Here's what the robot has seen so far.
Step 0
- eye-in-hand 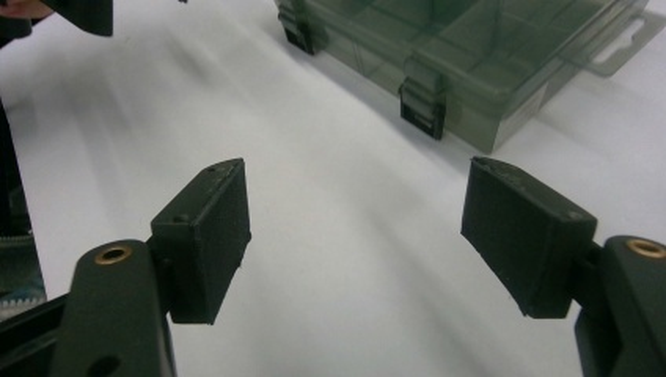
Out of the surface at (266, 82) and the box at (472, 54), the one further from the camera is the surface at (266, 82).
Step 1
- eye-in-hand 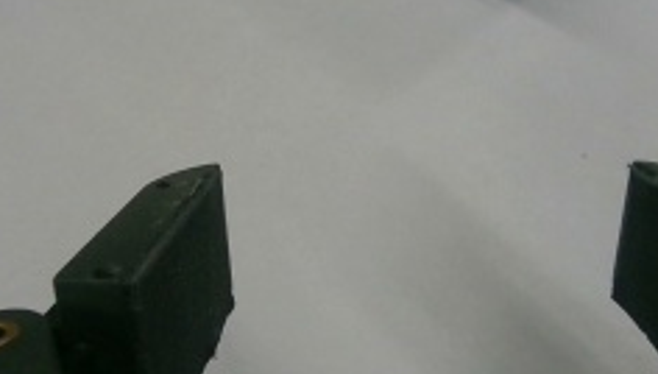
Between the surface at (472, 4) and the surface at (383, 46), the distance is 1.3 inches.
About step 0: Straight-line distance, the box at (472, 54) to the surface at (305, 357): 6.0 inches.
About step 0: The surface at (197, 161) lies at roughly 8.9 inches from the camera.
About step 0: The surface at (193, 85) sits 10.6 inches from the camera.
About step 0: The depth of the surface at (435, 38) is 6.3 inches.
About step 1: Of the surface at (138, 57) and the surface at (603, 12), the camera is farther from the surface at (138, 57).
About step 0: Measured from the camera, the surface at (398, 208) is 6.8 inches away.
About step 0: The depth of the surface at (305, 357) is 5.9 inches.
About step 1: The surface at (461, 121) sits 6.8 inches from the camera.
